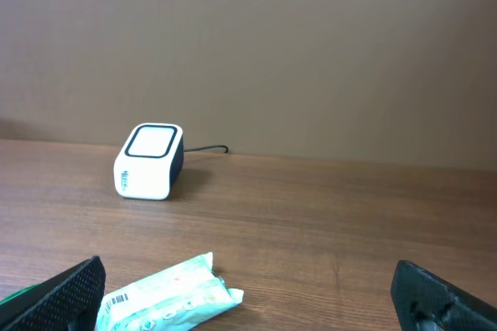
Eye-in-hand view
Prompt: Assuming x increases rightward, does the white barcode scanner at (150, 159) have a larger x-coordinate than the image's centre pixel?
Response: No

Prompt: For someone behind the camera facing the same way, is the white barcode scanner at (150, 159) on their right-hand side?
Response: No

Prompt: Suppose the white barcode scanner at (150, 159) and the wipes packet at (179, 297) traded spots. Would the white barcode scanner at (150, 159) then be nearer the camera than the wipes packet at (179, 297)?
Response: Yes

